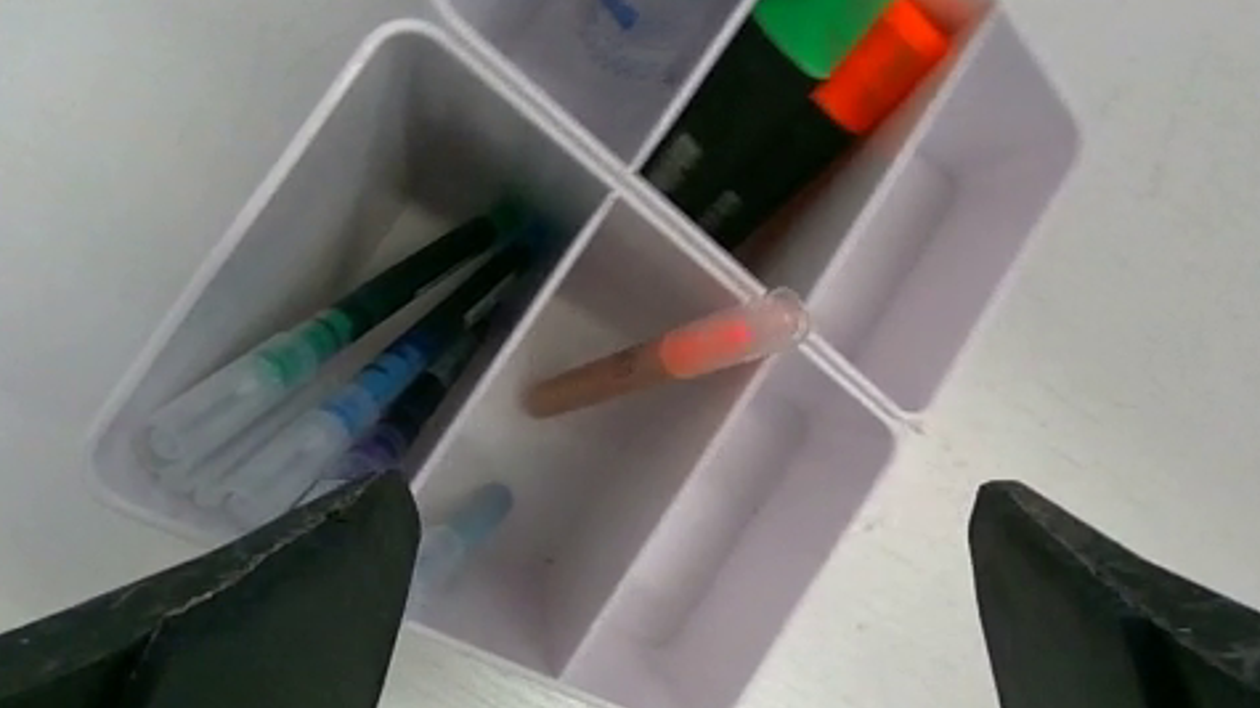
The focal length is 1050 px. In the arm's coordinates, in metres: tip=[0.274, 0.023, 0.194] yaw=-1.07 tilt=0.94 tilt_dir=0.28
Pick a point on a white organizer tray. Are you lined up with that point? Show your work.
White organizer tray: pixel (683, 560)
Where the gripper would land if it went straight down: (547, 450)
Offset right in the image ≈ 0.043 m
Offset up in the image ≈ -0.035 m
Image right, in the arm's axes = (cos(yaw), sin(yaw)) = (cos(-1.07), sin(-1.07)) = (0.480, -0.877)
Image up, in the arm's axes = (-sin(yaw), cos(yaw)) = (0.877, 0.480)
Move = offset right × image right + offset up × image up = 0.043 × (0.480, -0.877) + (-0.035) × (0.877, 0.480) = (-0.010, -0.055) m
New position = tip + move = (0.274, 0.023) + (-0.010, -0.055) = (0.264, -0.032) m
Distance to move = √((-0.010)² + (-0.055)²) = 0.056 m
Lined up (within 0.02 m)? 0.056 ≥ 0.02, so no
